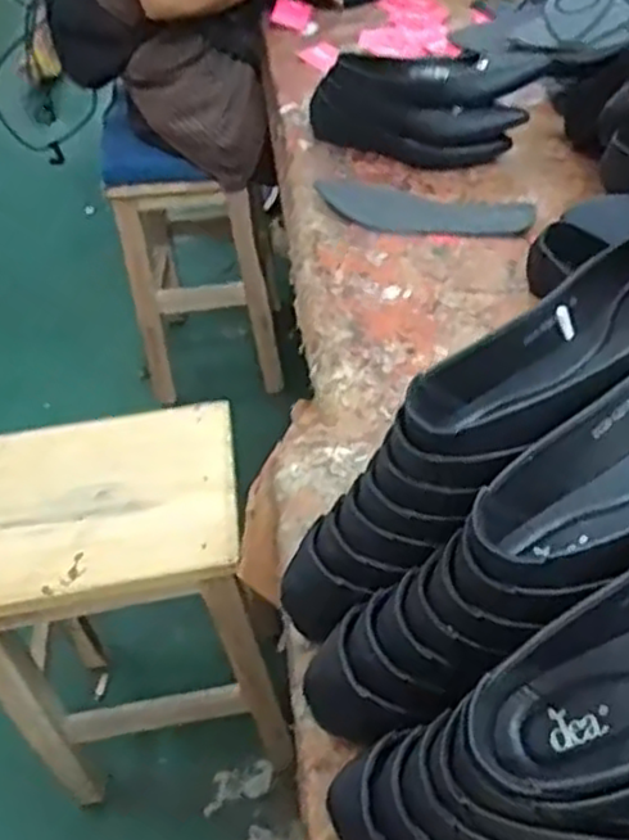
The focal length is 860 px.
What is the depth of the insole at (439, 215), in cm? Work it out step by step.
Opposite edges: (319, 196), (534, 223)
True size ≈ 24.3 cm
Apparent size = √((534 − 319)² + (223 − 196)²) = 217 px
Depth = focal length × true size / apparent size = 860 × 24.3 / 217 = 96.3 cm
